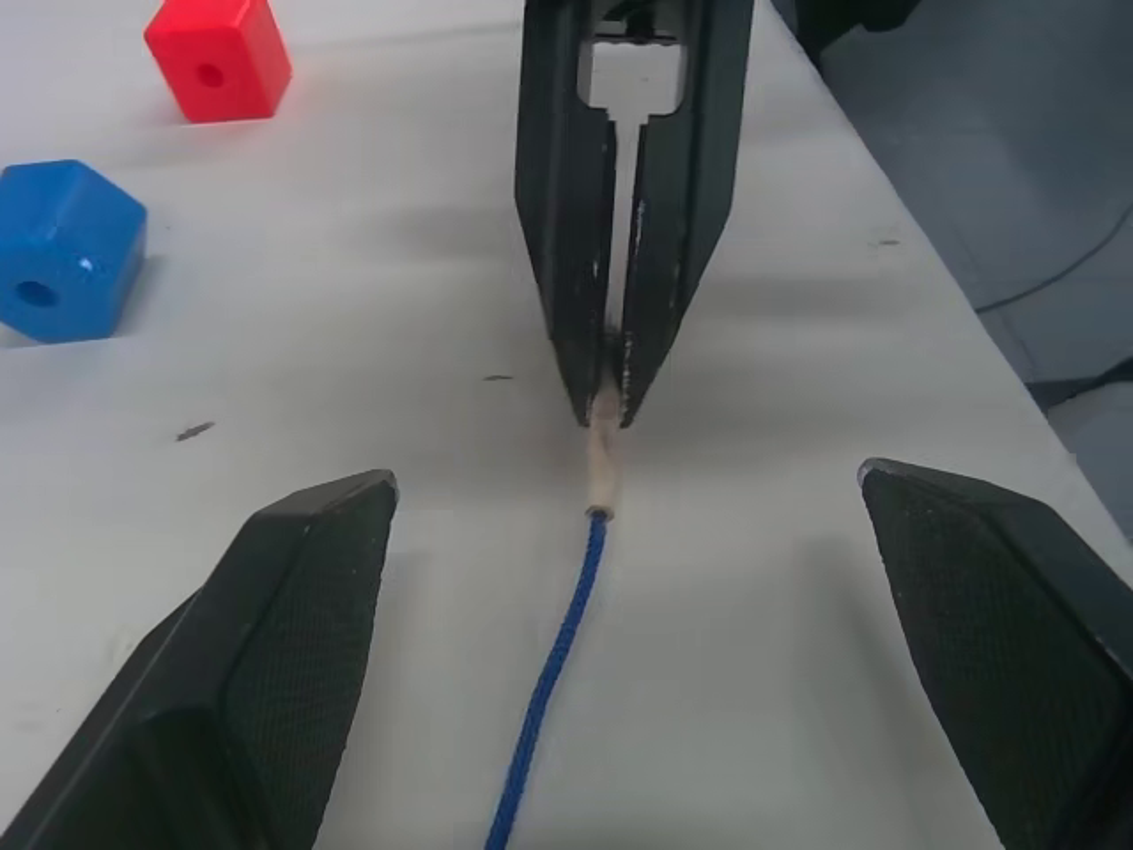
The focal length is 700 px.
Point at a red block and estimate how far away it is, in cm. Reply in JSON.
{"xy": [218, 52], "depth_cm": 19.9}
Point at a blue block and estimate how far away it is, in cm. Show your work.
Pixel: (73, 231)
Edges: (73, 162), (73, 340)
Apparent size = 340 - 162 = 178 px
Physical size: about 4.0 cm
Distance from the camera = focal length * physical size / apparent size = 700 * 4.0 / 178 = 15.7 cm
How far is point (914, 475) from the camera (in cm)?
8.9
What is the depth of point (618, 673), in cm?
10.5
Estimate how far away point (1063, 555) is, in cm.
6.7
